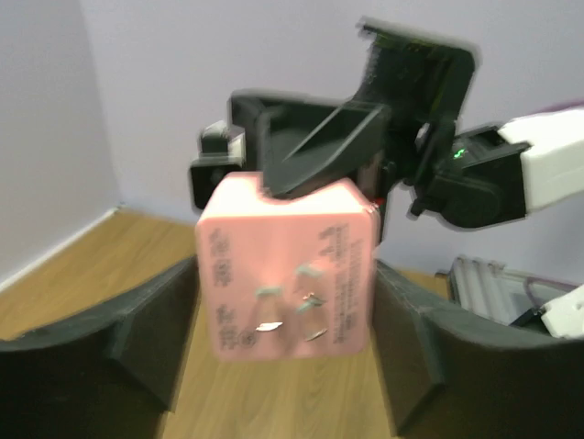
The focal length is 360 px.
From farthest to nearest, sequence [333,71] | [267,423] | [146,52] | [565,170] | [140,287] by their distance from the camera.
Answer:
[146,52]
[333,71]
[267,423]
[565,170]
[140,287]

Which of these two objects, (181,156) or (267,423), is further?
(181,156)

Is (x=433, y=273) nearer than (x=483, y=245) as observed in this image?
No

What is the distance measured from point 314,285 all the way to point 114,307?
0.06 metres

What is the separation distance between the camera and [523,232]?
0.64 m

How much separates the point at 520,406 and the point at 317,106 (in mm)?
167

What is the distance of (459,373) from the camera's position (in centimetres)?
7.7

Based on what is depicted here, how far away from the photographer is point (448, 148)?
0.846ft

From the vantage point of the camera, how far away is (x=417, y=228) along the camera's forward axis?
69.0 cm

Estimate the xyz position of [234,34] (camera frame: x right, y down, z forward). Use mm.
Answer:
(-96, -308, 600)

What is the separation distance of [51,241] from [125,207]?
180 millimetres

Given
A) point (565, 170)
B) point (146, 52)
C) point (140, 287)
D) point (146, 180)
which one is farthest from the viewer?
point (146, 180)

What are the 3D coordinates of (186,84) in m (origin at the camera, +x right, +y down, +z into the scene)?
(-0.193, -0.248, 0.660)

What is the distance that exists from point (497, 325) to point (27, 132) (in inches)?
28.03

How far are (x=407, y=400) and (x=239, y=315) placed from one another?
6.0cm

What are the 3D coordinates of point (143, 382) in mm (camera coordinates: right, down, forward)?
(-44, 48, 105)

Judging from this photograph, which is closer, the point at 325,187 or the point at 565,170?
the point at 325,187

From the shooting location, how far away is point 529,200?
0.26 m

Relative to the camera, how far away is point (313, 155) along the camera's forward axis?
0.16 m

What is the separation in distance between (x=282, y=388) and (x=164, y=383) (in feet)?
1.22

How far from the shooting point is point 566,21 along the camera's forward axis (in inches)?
19.15

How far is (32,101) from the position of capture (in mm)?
579

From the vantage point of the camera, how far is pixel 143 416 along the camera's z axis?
4.36 inches
